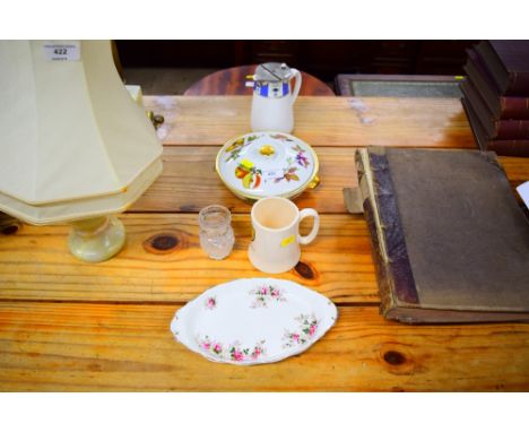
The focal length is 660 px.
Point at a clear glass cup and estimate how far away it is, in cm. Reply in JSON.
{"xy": [216, 231], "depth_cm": 105.4}
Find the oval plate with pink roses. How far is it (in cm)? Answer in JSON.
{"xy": [253, 321], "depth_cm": 98.6}
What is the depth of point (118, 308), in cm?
99.6
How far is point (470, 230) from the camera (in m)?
1.027
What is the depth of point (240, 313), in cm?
99.4
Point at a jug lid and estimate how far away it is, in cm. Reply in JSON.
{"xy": [272, 72], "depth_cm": 123.1}
